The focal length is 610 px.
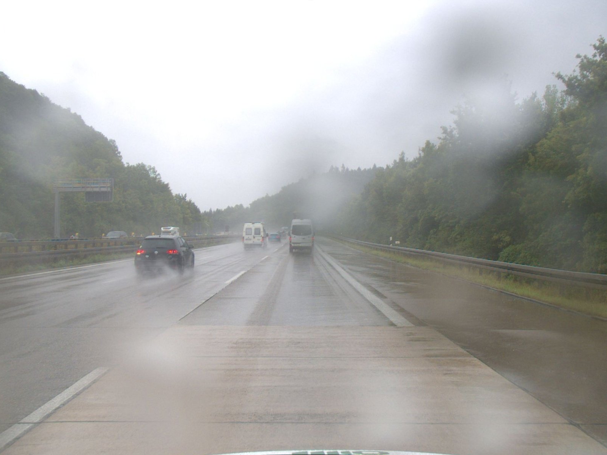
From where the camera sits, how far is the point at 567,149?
2358 cm

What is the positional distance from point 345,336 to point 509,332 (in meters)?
2.62

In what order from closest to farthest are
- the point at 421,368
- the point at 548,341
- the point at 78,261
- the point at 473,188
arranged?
the point at 421,368 → the point at 548,341 → the point at 78,261 → the point at 473,188

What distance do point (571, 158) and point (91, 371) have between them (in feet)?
71.2

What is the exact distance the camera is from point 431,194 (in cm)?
4382

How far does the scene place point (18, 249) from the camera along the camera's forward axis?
27.9 meters

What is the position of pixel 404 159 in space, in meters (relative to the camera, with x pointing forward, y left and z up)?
(77.83, -12.94, 8.21)

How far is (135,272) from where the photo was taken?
823 inches

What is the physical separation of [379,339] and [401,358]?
4.04 feet

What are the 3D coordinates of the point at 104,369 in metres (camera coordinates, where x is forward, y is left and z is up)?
(6.86, 2.22, -1.51)

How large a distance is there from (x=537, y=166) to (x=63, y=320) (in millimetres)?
21558

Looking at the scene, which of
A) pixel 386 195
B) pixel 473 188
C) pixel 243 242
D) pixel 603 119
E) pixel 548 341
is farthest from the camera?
pixel 386 195

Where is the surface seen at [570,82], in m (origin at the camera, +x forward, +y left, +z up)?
(17.18, -7.51, 3.90)

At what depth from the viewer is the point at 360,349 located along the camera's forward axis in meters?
7.96

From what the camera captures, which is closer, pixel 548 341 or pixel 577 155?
pixel 548 341

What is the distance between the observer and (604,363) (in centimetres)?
718

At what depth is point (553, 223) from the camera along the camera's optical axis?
916 inches

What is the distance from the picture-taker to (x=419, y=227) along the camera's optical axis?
163 feet

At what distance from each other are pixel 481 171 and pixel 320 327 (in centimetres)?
2725

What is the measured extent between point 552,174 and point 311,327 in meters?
18.8

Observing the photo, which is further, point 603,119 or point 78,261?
point 78,261

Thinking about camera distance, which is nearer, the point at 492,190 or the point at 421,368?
the point at 421,368

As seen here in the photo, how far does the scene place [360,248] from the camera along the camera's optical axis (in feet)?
187
